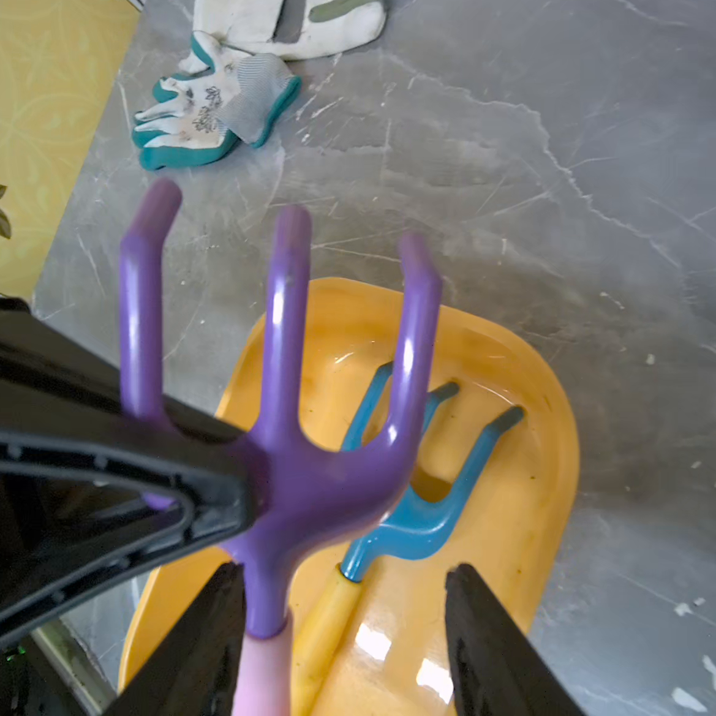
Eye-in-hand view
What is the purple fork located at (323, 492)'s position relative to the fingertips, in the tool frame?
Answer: left: 0.3 centimeters, then up: 1.1 centimeters, then forward: 1.6 centimeters
